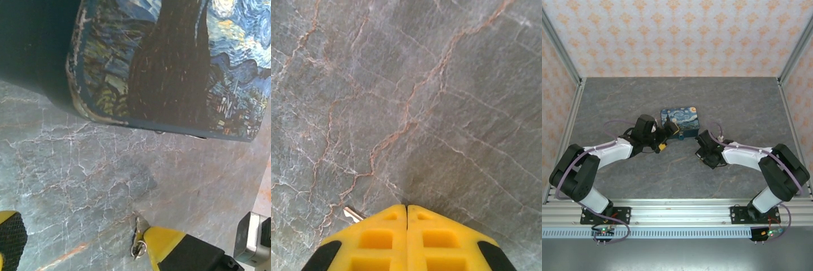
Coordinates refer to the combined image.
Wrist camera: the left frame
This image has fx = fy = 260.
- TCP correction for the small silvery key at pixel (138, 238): Left 14 mm, then down 129 mm.
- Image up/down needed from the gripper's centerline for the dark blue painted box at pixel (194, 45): Up.
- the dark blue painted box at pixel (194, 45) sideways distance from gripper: Right 14 mm.
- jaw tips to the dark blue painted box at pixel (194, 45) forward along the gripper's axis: 31 mm.
